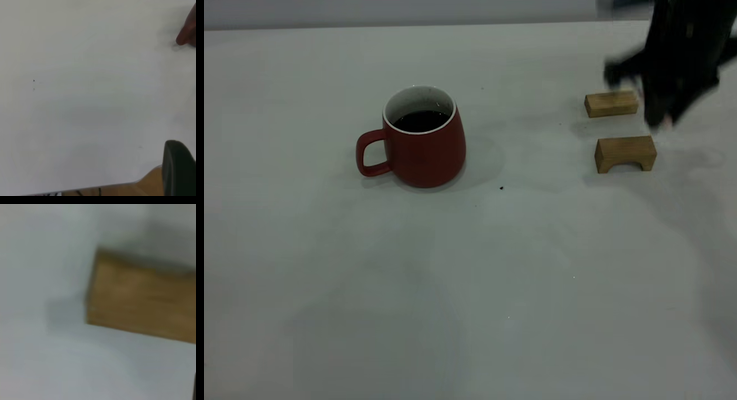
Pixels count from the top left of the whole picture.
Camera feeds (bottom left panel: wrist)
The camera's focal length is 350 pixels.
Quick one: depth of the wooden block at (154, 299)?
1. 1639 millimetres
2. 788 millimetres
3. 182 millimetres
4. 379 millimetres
3
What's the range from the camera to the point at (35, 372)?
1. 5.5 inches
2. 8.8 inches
2
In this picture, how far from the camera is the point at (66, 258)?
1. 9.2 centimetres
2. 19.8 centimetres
2
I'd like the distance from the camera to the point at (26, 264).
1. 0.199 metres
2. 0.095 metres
1
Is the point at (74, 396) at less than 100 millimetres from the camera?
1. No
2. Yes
1
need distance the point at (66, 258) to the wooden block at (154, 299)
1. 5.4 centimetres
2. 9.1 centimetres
1
